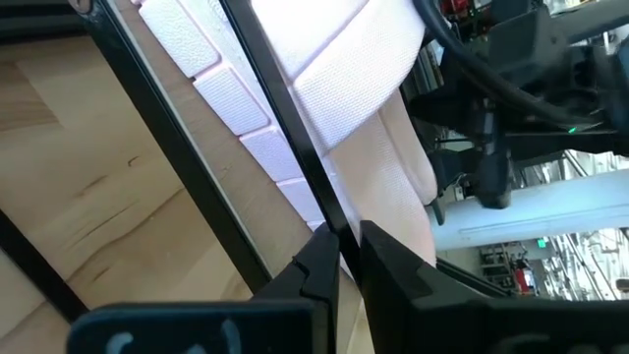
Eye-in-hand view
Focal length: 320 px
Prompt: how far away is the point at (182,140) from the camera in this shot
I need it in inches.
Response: It's about 3.8 in away.

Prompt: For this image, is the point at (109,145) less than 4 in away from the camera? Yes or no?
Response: no

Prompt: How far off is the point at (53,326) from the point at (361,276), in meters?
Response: Close to 0.183 m.

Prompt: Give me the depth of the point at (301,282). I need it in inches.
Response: Its depth is about 2.5 in.

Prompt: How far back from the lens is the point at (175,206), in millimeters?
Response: About 256 mm from the camera.

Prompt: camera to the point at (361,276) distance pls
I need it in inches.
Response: Estimated at 3.9 in.

